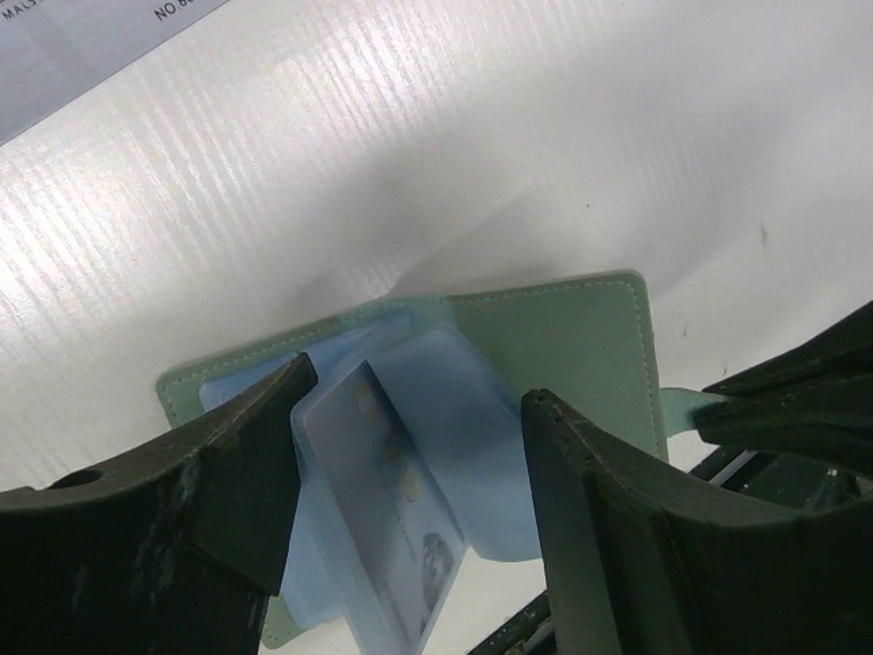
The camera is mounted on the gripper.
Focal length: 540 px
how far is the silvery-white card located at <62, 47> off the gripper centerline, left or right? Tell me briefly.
Maybe 91 mm left.
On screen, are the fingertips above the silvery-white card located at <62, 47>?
No.
